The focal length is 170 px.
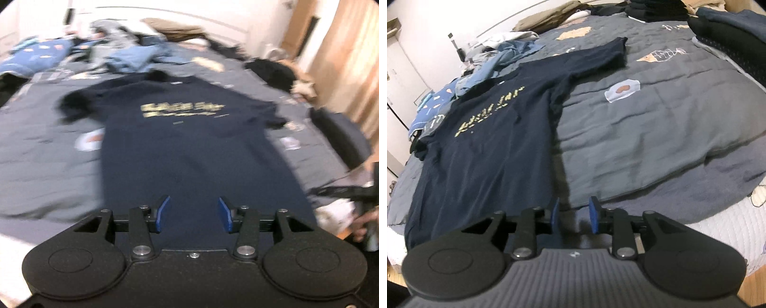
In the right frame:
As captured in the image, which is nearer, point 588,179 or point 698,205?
point 698,205

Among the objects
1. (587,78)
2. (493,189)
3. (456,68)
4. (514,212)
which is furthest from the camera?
(456,68)

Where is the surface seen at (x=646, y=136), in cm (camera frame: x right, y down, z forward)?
(9.0, -2.9, 20.8)

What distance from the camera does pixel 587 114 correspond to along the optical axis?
273mm

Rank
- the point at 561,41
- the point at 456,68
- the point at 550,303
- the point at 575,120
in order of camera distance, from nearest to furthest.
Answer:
the point at 550,303 → the point at 575,120 → the point at 561,41 → the point at 456,68

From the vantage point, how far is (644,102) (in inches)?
9.37

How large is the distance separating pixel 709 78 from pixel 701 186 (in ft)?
0.687

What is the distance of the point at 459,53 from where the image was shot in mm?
1502

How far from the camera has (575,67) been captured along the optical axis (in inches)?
14.84

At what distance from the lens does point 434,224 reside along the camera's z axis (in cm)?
24.7

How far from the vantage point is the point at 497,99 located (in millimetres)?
448

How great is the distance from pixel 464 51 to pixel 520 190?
2245 mm

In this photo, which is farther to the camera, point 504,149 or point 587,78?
point 587,78

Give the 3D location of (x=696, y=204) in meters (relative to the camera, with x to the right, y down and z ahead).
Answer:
(0.132, 0.049, 0.154)

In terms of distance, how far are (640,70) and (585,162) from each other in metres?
0.232

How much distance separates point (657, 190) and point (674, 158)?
41 millimetres

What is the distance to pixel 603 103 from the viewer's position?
0.901 feet

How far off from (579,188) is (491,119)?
0.985 feet

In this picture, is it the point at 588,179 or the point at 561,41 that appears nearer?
the point at 588,179

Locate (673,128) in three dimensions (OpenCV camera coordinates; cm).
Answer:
(12.7, -4.0, 19.9)

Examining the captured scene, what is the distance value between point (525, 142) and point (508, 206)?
0.102 metres

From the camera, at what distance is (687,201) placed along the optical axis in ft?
0.527

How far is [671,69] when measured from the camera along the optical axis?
0.271 meters
